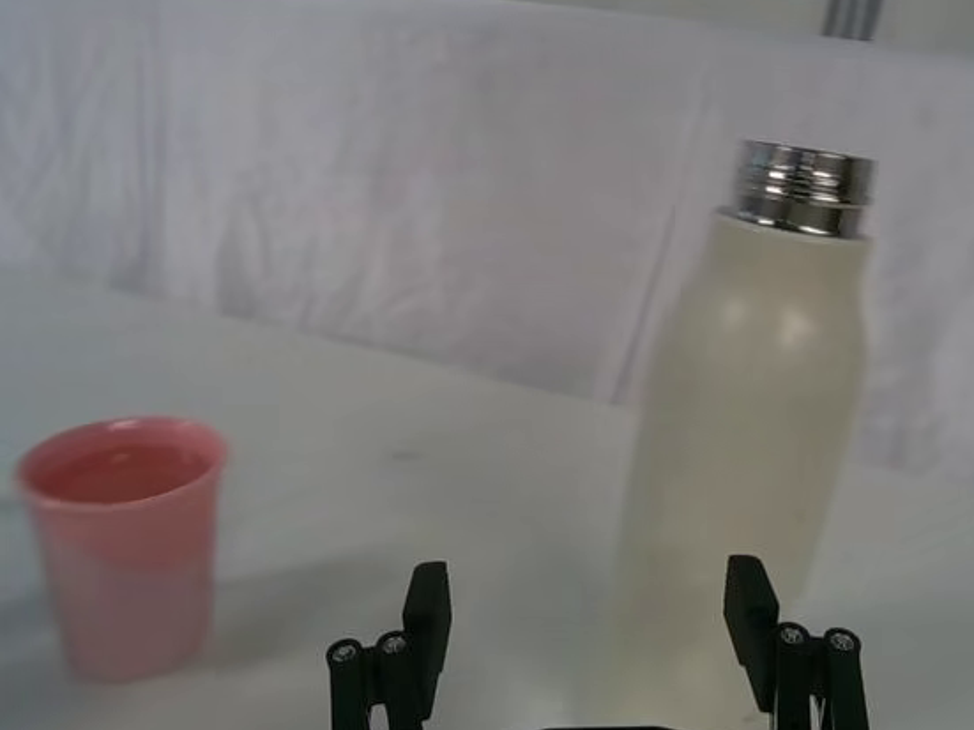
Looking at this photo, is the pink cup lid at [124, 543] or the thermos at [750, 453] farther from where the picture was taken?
The pink cup lid
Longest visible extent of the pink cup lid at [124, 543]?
10.1 cm
